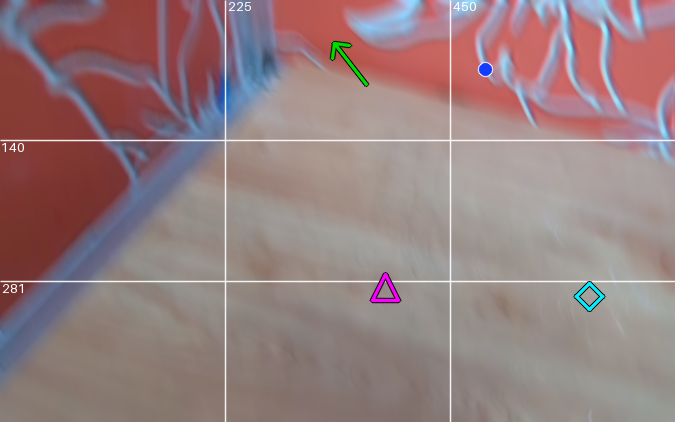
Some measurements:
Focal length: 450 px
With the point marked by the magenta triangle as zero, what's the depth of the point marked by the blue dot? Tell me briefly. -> Estimated 5.3 inches.
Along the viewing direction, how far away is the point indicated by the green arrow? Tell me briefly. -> It's about 21.2 inches away.
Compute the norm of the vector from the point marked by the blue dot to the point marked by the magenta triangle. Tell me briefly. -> roughly 10.8 inches
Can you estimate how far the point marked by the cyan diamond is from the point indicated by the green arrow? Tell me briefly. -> Roughly 14.9 inches.
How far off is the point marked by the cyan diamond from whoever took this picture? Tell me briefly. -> 13.2 inches.
